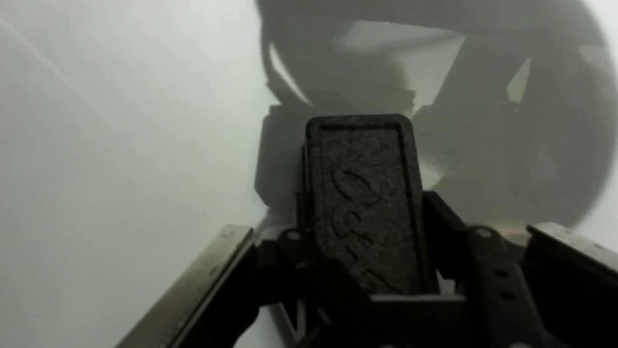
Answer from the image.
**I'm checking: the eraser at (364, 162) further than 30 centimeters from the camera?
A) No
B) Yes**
A) No

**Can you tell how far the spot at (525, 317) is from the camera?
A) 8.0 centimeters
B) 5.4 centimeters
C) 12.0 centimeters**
A) 8.0 centimeters

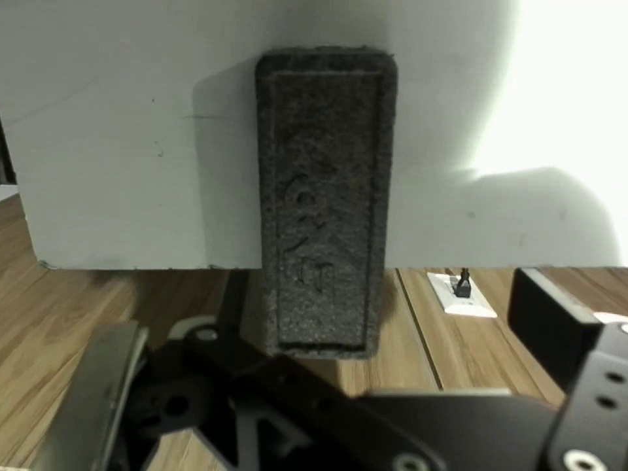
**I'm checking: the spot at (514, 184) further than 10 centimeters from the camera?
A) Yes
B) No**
A) Yes

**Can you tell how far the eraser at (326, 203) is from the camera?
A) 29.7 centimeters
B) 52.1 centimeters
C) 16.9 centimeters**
C) 16.9 centimeters

